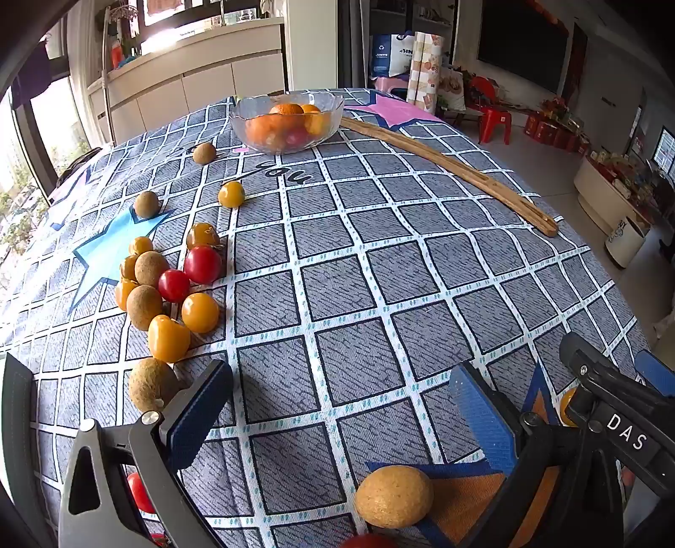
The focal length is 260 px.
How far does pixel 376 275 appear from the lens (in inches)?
5.77

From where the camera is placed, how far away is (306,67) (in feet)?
3.323

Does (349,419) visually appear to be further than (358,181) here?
No

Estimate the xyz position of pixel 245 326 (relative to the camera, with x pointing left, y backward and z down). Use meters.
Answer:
(0.048, -0.126, 0.019)

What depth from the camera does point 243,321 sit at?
12.7 centimetres

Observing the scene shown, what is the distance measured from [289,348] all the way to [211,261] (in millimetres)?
66

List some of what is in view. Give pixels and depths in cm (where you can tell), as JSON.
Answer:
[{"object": "glass bowl", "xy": [287, 119]}, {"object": "long wooden board", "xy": [452, 165], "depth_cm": 22.0}, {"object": "checked tablecloth", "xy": [358, 261], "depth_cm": 15.2}, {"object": "tan round fruit", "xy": [394, 496], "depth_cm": 6.5}, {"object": "lone yellow tomato", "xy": [231, 194], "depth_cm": 17.6}]

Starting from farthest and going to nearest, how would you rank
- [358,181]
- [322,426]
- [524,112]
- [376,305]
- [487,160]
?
1. [524,112]
2. [487,160]
3. [358,181]
4. [376,305]
5. [322,426]

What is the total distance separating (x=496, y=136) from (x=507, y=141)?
11.0cm

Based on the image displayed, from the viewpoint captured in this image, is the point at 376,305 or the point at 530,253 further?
the point at 530,253

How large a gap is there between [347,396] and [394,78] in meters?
1.719

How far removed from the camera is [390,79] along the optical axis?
1.172 m

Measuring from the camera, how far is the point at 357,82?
3.910ft

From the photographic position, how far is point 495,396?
74 mm

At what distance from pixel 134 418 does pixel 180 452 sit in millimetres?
68

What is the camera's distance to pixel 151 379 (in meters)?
0.085

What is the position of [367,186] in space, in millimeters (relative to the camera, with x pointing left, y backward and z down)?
(-22, -201, -84)

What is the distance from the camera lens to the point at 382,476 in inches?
2.92
